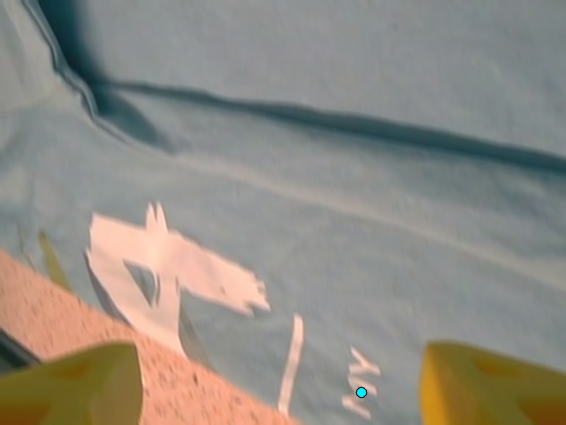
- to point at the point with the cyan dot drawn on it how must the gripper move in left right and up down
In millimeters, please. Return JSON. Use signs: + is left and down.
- {"left_mm": -33, "down_mm": 102}
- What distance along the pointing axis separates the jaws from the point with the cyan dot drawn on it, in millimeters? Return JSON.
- {"result_mm": 85}
